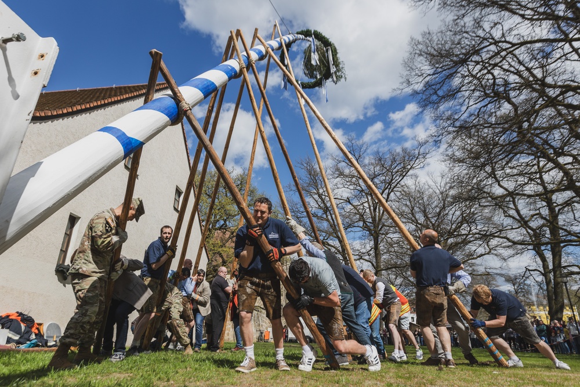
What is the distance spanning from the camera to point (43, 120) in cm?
797

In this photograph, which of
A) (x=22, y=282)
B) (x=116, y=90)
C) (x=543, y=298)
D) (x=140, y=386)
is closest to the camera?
(x=140, y=386)

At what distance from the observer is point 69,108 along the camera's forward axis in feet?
28.9

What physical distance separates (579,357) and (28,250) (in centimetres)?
1478

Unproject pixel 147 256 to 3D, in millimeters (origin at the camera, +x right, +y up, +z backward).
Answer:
(-2212, -978, -5352)

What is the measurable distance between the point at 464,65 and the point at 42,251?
11.1 m

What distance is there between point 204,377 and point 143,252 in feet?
33.5

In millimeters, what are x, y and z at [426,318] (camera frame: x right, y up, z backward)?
(1923, -1764, -4871)

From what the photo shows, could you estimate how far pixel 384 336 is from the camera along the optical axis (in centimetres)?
2614

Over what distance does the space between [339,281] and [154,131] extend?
10.7ft

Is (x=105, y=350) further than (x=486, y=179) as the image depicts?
No

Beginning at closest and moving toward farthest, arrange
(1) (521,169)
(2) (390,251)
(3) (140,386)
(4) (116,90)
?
(3) (140,386)
(1) (521,169)
(4) (116,90)
(2) (390,251)

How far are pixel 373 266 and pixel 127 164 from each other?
1304 centimetres

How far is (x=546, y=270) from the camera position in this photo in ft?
50.7

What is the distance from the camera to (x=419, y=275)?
4945mm

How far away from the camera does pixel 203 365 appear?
3832mm

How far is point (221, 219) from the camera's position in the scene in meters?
23.7

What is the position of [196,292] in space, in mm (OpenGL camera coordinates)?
(-2149, -2276, -7984)

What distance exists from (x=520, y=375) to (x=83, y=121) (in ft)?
34.7

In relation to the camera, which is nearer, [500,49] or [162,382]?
[162,382]

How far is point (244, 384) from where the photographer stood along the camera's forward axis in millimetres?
2971

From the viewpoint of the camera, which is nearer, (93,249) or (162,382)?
(162,382)

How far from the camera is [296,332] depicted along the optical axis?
158 inches
